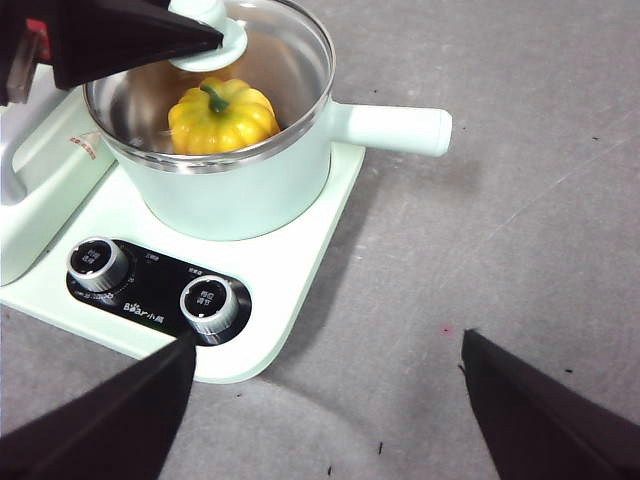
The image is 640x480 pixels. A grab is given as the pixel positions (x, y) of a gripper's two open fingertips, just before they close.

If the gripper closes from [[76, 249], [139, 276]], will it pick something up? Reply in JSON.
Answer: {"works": true}

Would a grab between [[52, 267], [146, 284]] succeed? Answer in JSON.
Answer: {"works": true}

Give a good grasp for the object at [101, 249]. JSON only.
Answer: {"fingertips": [[75, 299], [128, 241]]}

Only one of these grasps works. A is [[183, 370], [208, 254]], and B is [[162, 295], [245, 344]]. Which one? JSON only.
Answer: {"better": "B", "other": "blocked"}

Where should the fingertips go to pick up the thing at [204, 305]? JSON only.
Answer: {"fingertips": [[210, 350], [218, 270]]}

